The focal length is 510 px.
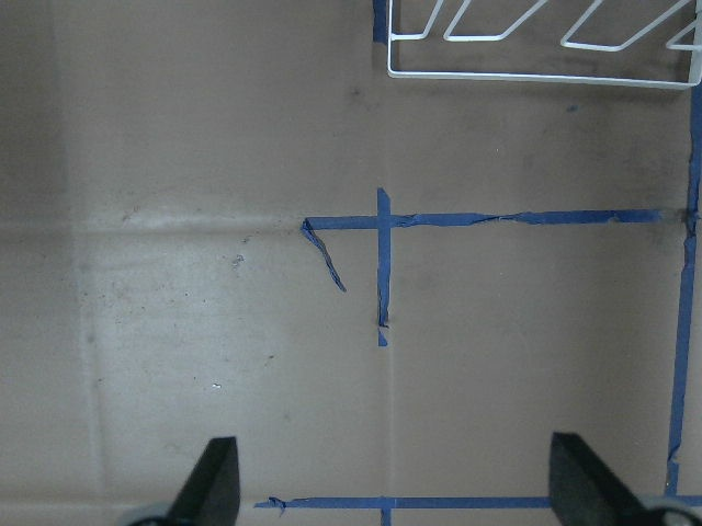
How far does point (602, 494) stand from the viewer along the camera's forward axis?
0.374ft

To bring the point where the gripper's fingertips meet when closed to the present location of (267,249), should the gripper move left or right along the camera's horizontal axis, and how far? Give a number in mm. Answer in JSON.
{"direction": "left", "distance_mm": 83}

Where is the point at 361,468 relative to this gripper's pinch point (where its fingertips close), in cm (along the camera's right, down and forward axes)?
(-0.7, 11.8, 27.4)

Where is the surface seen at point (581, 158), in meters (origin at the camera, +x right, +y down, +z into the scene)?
(0.174, -0.079, 0.392)

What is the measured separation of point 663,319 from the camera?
408mm

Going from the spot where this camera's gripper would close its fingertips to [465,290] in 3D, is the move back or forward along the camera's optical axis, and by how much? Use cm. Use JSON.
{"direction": "forward", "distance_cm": 25.0}

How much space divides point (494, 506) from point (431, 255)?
0.225 m

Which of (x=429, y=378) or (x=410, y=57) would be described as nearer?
(x=410, y=57)

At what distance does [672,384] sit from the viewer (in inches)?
16.33

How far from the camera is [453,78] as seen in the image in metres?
0.386

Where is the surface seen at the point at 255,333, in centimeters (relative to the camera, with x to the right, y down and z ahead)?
(-8.4, 6.1, 41.9)

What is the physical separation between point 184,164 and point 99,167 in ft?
0.227

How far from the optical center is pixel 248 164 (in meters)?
0.401

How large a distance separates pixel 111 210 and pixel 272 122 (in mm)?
149

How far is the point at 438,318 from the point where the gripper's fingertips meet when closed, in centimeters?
26.0

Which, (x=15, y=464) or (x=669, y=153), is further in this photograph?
(x=15, y=464)

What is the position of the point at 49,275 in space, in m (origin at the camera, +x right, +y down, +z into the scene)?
(-0.253, 0.013, 0.418)

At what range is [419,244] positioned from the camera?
0.405 m

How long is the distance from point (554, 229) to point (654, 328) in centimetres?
11.6

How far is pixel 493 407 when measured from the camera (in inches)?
16.62

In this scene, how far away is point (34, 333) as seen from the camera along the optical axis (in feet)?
1.394

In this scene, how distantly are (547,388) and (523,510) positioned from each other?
0.110 metres

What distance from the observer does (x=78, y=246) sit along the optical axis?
0.413 meters

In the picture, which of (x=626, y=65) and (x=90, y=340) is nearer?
(x=626, y=65)

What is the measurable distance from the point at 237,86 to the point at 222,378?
0.780ft
